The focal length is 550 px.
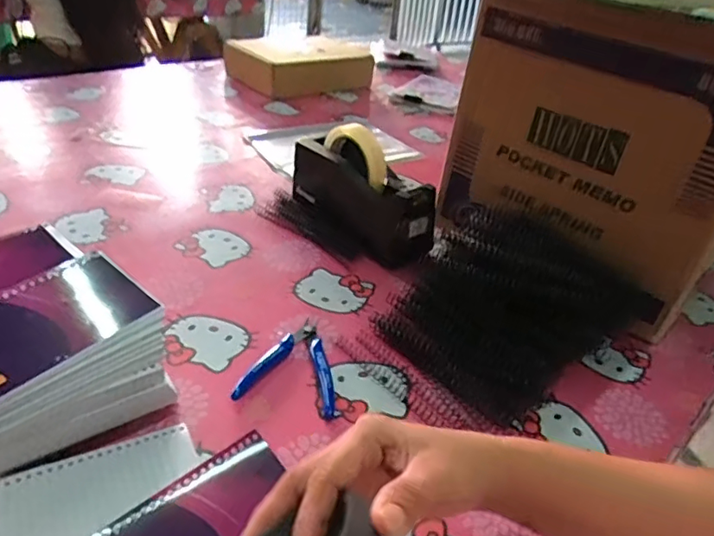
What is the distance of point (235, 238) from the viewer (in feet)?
2.23

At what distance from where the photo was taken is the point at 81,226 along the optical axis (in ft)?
2.19

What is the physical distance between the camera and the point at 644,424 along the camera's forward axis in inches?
19.79

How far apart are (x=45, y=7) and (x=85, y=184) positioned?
1.09 m

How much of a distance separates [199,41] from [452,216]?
201.5 centimetres

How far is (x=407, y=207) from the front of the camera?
0.63 metres

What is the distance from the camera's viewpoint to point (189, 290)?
0.58m

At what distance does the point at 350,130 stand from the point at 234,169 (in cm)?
24.1

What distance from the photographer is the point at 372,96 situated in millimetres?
1268

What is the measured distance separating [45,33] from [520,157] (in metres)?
1.51

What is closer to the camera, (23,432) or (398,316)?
(23,432)

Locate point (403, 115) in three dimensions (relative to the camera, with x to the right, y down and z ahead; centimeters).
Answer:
(9.9, -32.8, 118.9)

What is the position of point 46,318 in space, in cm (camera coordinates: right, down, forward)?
(-21.8, 3.6, 38.9)

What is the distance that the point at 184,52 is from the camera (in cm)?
236.5

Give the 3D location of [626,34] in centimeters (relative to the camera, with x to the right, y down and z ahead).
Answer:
(24.4, -21.2, 50.1)

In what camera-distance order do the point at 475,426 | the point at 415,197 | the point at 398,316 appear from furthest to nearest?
the point at 415,197
the point at 398,316
the point at 475,426

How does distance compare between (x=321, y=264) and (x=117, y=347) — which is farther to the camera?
(x=321, y=264)

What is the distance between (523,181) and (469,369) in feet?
0.80

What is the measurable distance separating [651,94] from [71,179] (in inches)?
28.05

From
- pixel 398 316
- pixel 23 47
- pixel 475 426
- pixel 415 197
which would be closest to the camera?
pixel 475 426

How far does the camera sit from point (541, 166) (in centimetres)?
60.7

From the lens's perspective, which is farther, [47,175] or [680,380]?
[47,175]

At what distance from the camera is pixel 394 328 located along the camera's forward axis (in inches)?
21.44
